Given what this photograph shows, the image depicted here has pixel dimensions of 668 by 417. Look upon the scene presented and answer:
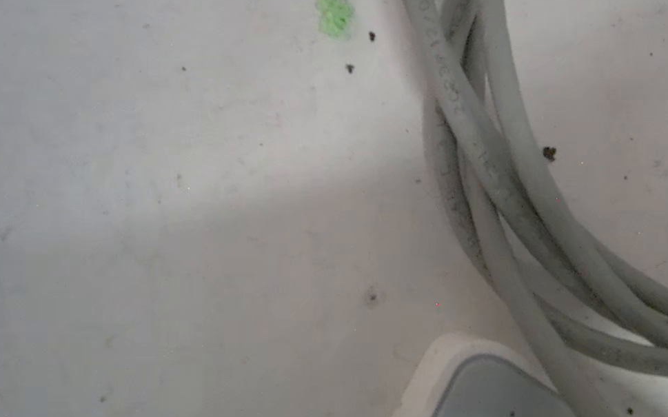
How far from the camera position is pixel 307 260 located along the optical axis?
4.66 inches

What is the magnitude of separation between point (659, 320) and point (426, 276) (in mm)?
59

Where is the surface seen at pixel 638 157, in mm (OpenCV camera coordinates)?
(87, -14, 118)

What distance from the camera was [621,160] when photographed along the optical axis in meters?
0.118

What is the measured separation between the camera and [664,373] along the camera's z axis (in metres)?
0.099

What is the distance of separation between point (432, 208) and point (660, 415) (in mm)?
81

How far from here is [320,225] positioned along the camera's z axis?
4.69 inches

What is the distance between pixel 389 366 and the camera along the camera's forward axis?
0.115 meters

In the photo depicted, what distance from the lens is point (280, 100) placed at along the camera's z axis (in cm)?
12.3

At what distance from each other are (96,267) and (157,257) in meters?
0.013

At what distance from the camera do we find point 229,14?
0.415 ft

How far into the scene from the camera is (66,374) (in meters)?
0.118

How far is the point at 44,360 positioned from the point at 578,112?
14.1 cm

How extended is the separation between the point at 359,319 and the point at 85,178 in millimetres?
70

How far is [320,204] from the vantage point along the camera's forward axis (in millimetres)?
120

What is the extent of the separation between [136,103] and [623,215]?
12.9 cm

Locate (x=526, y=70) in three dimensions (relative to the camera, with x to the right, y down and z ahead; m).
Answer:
(0.054, -0.037, 0.122)

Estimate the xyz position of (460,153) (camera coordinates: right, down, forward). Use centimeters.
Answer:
(3.3, -1.3, 11.6)
